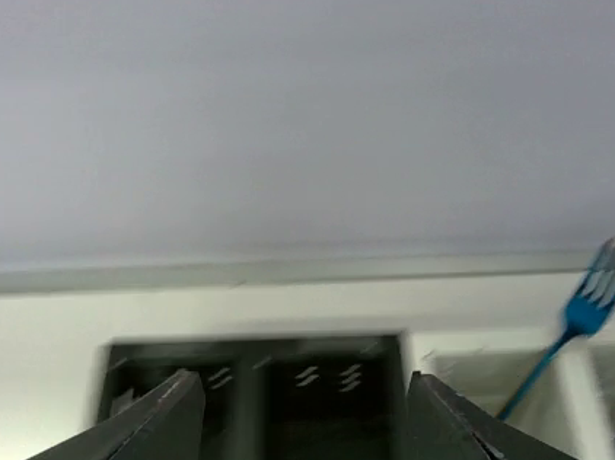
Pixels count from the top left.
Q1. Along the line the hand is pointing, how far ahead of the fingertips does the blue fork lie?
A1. 12.2cm

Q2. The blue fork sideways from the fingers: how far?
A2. Right by 15.6cm

